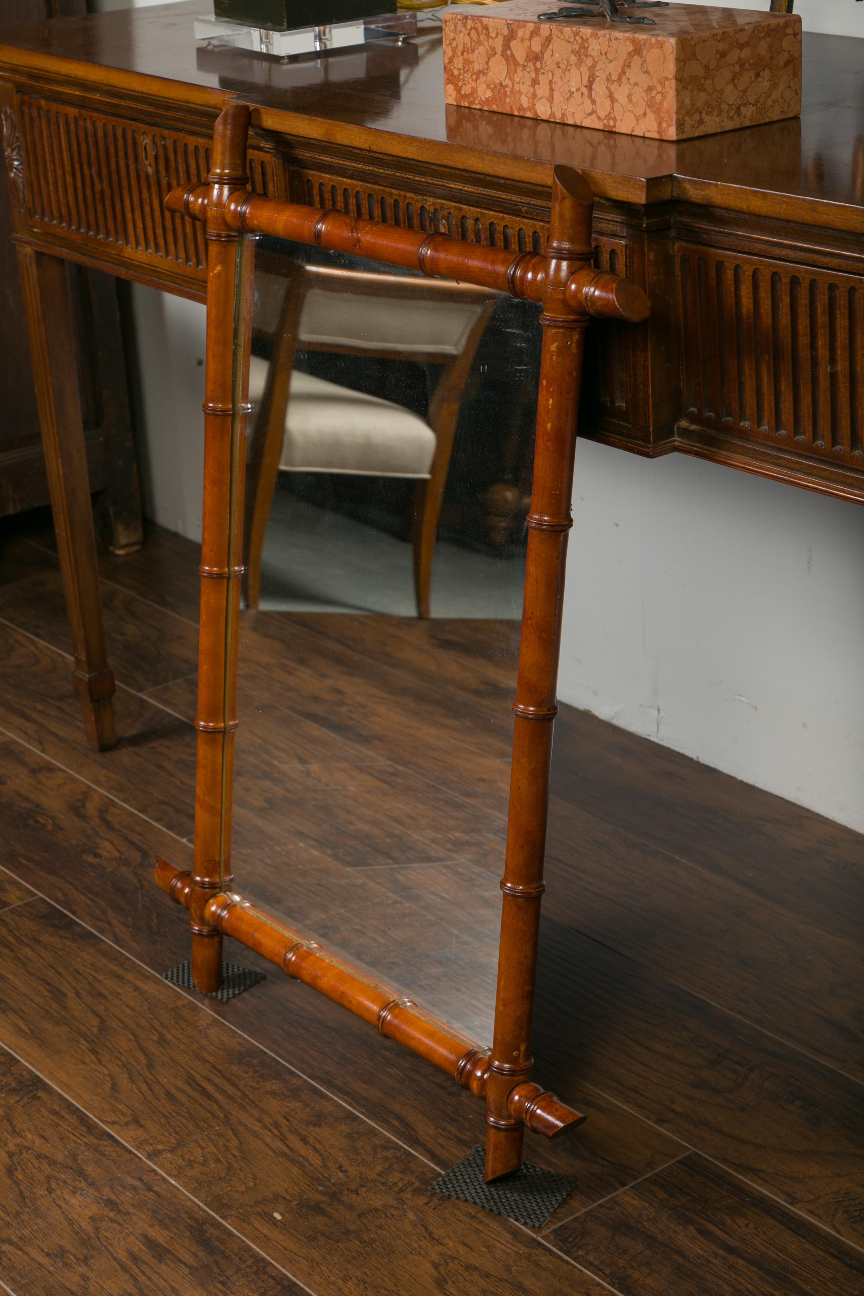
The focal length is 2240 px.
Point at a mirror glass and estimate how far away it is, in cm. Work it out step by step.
Position in the image: (382, 616)
Edge pixels: (382, 266), (395, 992)
Apparent size = sqrt((395 - 382)^2 + (992 - 266)^2) = 726 px
Real size: about 67.7 cm
Depth = focal length * real size / apparent size = 2240 * 67.7 / 726 = 208.9 cm
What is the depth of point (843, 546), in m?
2.387
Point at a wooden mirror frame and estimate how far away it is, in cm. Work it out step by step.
Position in the image: (537, 640)
Edge pixels: (241, 104), (490, 1177)
Apparent size = sqrt((490 - 241)^2 + (1177 - 104)^2) = 1102 px
Real size: about 97.3 cm
Depth = focal length * real size / apparent size = 2240 * 97.3 / 1102 = 197.8 cm
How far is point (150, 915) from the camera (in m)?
2.383
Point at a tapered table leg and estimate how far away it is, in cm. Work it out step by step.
Position in the image: (69, 481)
Edge pixels: (38, 252), (104, 749)
Apparent size = sqrt((104 - 38)^2 + (749 - 252)^2) = 501 px
Real size: about 58.5 cm
Depth = focal length * real size / apparent size = 2240 * 58.5 / 501 = 261.6 cm
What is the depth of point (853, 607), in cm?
239.9
